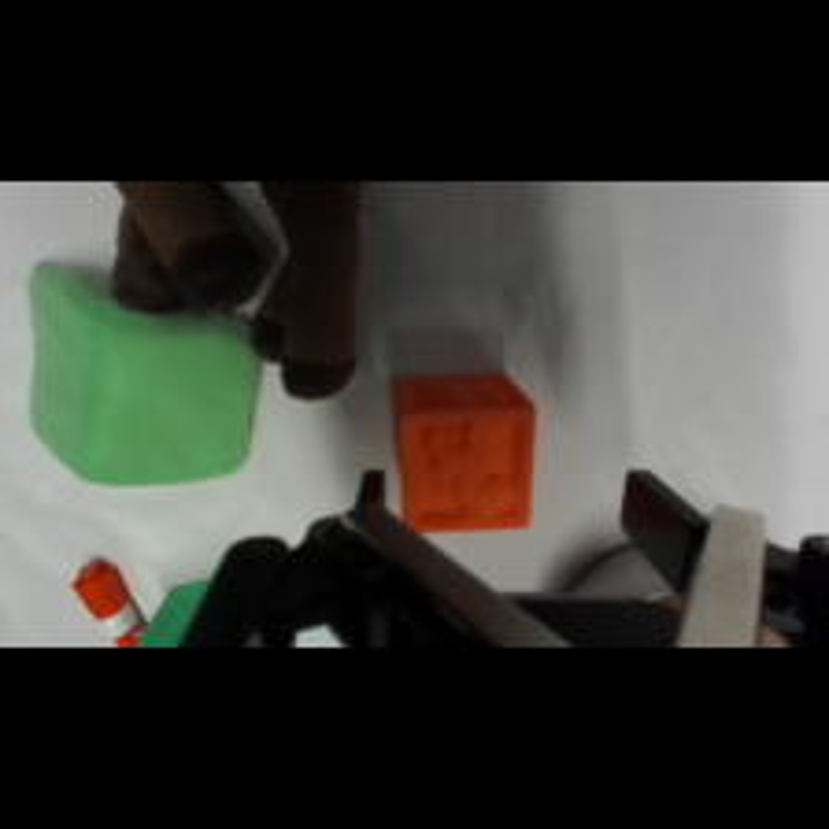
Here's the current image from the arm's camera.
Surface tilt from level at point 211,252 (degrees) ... 26
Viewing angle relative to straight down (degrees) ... 18
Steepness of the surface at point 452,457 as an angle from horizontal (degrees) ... 6
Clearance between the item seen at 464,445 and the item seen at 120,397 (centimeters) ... 6.3
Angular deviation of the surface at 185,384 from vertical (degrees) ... 51
